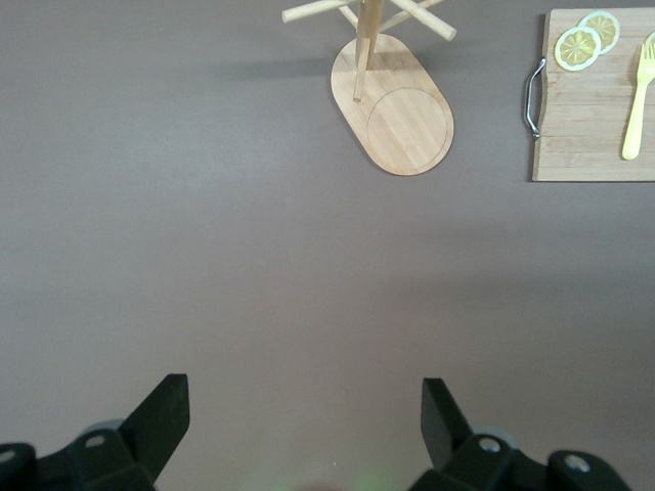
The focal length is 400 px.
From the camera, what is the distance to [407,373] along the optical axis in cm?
66.3

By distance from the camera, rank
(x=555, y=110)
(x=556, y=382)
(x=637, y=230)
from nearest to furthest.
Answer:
(x=555, y=110) < (x=637, y=230) < (x=556, y=382)

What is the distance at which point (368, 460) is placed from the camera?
2.267ft

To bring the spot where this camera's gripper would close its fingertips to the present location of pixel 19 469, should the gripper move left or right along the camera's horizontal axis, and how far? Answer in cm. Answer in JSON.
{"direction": "left", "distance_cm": 6.6}

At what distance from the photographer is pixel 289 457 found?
2.280 ft

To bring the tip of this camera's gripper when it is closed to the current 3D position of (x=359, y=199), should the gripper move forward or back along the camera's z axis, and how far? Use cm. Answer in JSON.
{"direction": "forward", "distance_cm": 45.5}

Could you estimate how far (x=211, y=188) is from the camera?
0.622 meters

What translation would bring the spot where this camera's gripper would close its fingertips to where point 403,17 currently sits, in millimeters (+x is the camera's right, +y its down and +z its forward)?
(95, -329, 289)

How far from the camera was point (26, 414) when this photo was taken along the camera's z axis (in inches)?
27.37

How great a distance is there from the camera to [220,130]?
0.608 meters

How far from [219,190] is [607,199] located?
603mm

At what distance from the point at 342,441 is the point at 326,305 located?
247mm

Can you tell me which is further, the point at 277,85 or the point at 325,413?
the point at 325,413

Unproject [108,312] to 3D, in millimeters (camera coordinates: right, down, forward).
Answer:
(-371, 105, 660)

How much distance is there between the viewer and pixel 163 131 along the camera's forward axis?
0.610 metres

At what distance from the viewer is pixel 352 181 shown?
0.614m

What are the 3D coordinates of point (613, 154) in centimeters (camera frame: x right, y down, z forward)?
(41.9, -14.0, 58.2)

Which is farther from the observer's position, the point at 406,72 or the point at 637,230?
the point at 637,230

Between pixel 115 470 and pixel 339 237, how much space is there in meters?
0.542

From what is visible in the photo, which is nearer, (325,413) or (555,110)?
(555,110)

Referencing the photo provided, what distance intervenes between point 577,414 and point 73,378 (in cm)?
86.7

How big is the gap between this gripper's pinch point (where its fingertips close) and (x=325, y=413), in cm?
56.0

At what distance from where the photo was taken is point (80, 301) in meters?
0.658

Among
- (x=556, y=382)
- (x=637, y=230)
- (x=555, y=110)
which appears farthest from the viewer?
(x=556, y=382)

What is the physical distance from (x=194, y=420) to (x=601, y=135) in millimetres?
795

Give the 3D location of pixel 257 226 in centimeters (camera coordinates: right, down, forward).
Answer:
(-11.6, -3.7, 63.0)

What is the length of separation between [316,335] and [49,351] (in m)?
0.461
